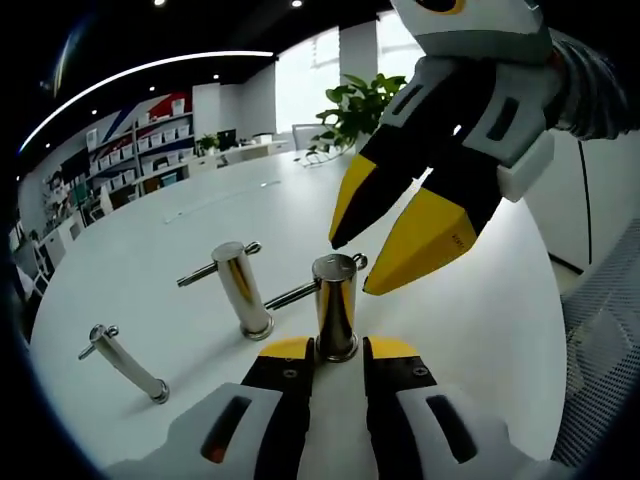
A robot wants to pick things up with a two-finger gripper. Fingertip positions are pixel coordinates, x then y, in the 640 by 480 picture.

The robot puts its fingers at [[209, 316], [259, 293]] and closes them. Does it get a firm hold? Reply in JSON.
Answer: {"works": false, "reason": "too_narrow"}

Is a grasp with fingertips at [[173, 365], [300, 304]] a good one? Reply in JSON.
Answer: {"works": false, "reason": "misses"}

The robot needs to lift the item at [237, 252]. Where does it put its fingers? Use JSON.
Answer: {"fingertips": [[186, 317], [275, 276]]}

